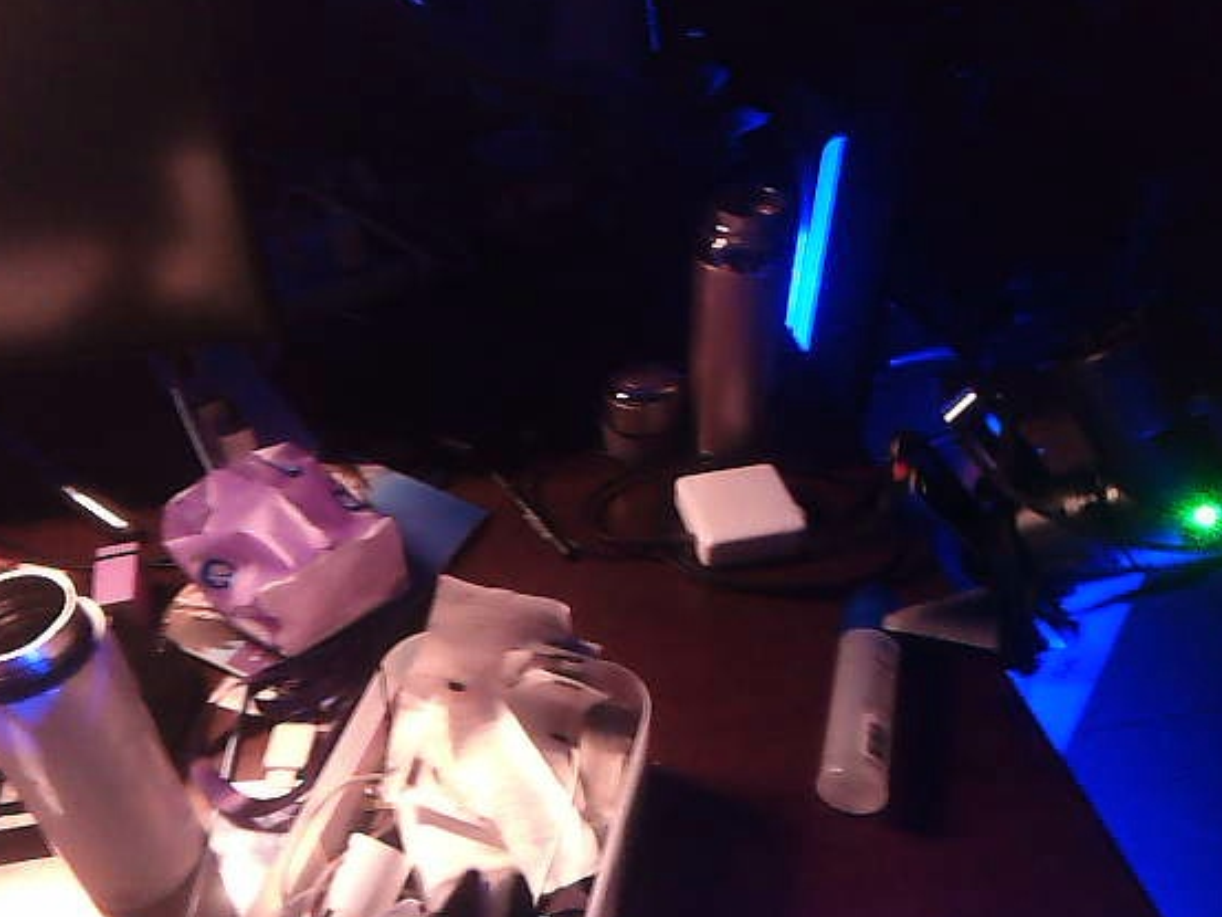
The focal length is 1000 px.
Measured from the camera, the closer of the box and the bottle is the box.
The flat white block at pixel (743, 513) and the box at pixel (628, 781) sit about 278 mm from each other.
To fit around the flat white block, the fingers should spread 90 mm.
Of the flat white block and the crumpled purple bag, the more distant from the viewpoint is the flat white block.
